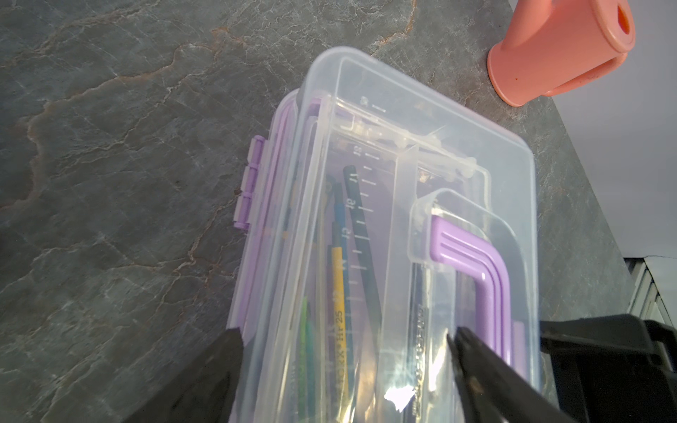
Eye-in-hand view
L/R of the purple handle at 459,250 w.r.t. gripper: right
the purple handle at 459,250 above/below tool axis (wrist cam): up by 27 mm
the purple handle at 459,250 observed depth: 102 mm
